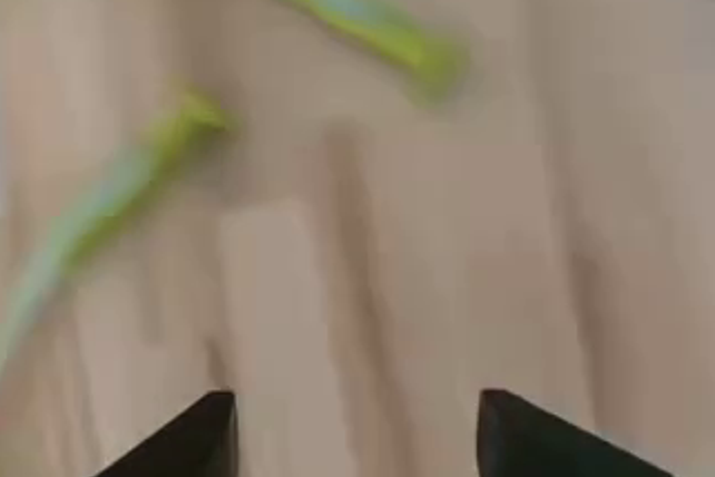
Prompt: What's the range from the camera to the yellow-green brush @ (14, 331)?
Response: 313 millimeters

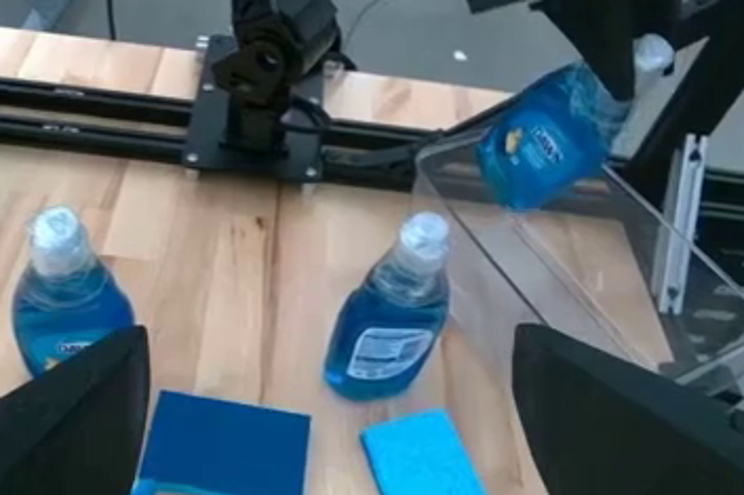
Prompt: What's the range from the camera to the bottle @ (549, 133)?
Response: 455 millimeters

